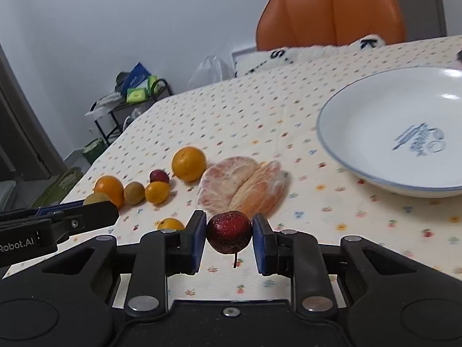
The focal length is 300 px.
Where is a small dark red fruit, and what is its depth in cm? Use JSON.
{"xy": [229, 231], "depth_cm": 12.2}
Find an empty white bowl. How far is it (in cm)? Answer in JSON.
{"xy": [421, 107], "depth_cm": 27.2}
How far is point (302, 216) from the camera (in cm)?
23.1
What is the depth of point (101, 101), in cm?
196.3
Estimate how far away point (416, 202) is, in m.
0.193
